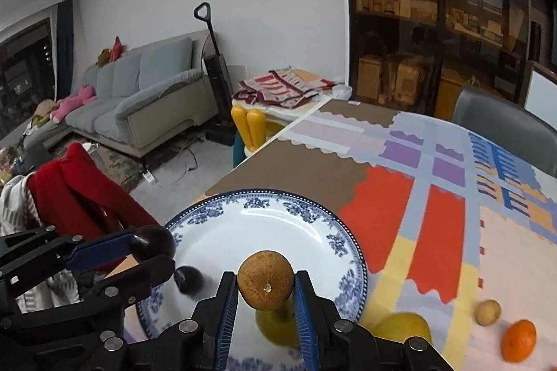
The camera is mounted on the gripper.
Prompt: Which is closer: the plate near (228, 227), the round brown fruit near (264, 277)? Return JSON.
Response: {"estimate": "round brown fruit"}

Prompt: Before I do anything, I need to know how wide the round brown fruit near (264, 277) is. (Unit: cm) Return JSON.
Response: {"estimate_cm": 2.5}

